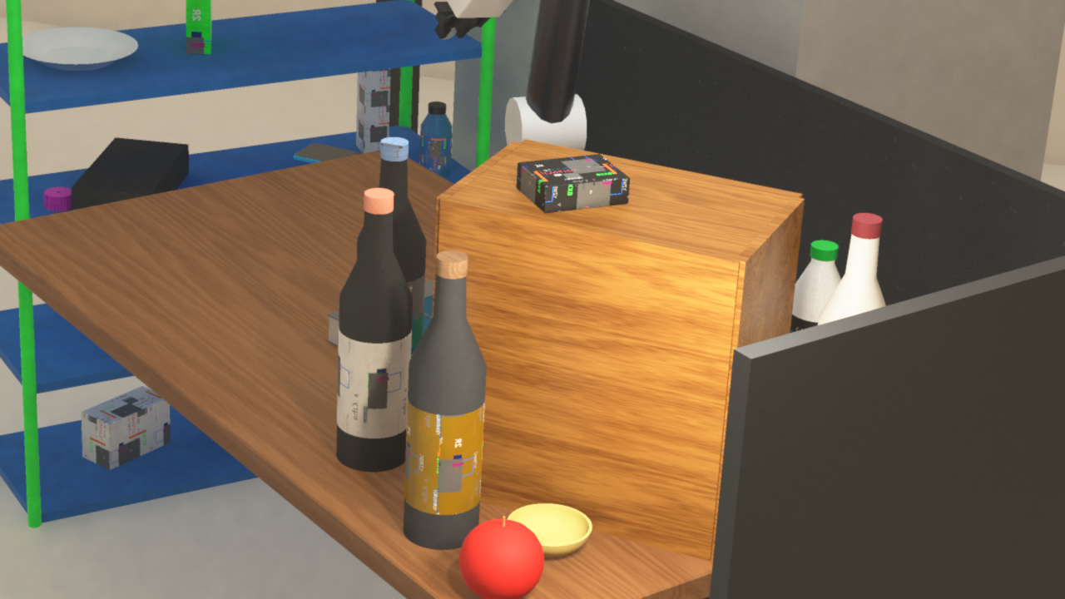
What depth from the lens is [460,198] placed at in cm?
225.5

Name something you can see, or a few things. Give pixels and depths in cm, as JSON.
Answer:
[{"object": "bowl", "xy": [555, 527], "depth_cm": 230.6}]

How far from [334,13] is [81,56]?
0.478 meters

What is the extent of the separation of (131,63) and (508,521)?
158.3 centimetres

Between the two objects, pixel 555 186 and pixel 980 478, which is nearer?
pixel 980 478

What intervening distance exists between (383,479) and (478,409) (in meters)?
0.216

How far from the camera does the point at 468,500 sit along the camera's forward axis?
2.254 meters

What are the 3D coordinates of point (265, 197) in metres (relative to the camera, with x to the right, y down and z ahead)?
(-0.364, -0.139, 3.103)

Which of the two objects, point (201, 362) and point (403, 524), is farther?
point (201, 362)

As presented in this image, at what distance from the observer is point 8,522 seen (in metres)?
3.619

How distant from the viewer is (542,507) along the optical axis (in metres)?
2.309

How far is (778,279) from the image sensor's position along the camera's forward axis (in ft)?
7.454

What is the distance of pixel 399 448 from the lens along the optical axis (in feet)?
7.912

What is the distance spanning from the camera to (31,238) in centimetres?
293.2

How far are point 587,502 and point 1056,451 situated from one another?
1.691 feet

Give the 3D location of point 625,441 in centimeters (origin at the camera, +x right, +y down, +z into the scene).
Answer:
(9.2, 14.1, 226.3)

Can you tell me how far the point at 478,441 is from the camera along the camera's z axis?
7.347 ft

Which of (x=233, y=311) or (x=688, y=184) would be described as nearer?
(x=688, y=184)
